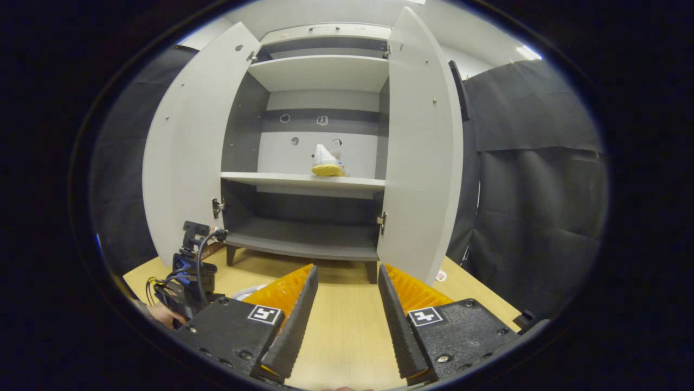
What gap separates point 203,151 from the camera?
304 millimetres

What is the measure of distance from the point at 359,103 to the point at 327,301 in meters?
0.79

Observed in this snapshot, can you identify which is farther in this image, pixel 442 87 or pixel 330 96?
pixel 330 96

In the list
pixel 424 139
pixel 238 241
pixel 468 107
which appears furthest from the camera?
pixel 468 107

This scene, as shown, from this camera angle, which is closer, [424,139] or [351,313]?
[424,139]

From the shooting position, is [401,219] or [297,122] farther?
[297,122]

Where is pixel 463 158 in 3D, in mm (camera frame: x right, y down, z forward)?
(719, -288, 872)

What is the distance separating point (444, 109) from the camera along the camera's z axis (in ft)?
0.51

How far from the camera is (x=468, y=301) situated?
0.06 meters

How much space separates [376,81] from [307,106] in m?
0.31

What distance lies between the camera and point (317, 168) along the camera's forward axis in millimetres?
379

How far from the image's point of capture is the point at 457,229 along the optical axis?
3.118ft

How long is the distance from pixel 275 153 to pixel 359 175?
1.194 feet

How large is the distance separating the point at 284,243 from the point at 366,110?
2.082 ft

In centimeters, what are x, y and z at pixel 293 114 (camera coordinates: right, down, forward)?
(-22.9, -40.7, 62.8)

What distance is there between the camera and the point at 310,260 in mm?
568

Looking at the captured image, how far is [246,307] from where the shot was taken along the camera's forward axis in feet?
0.21

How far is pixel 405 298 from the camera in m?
0.09

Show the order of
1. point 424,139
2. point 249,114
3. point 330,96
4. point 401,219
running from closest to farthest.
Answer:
point 424,139, point 401,219, point 249,114, point 330,96

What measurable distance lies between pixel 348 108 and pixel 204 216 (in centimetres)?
67.6

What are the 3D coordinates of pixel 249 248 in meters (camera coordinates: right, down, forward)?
(-0.265, 0.147, 0.395)

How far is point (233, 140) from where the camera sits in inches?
17.29

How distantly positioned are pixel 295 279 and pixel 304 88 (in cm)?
79.5
